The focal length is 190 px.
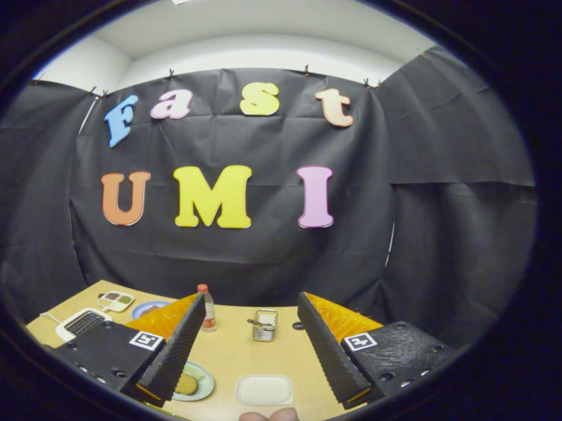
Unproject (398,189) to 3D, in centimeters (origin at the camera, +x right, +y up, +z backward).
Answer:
(60.4, 12.5, -81.3)

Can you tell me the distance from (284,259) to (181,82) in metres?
1.267

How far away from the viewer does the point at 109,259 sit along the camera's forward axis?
66.9 cm

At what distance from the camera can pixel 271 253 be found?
84.8 cm

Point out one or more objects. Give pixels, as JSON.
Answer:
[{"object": "desk", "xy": [239, 356]}, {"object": "white tray", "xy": [264, 390]}, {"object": "bottle", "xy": [209, 317]}, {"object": "white toaster", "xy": [81, 323]}, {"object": "pale green plate", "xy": [201, 380]}]

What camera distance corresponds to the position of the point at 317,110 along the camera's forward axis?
32.68 inches

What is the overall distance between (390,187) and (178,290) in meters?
1.242

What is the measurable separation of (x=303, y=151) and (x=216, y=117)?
18.37 inches

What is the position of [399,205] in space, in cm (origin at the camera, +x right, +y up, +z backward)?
(60.1, 3.1, -81.0)

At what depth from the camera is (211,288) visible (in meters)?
0.809

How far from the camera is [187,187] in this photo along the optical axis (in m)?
0.786

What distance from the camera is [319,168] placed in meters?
0.844

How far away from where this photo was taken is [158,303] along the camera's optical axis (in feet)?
1.850

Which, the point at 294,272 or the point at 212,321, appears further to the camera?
the point at 294,272

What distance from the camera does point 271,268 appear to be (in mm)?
856

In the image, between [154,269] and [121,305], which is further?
[154,269]

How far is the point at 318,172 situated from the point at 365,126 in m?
0.419
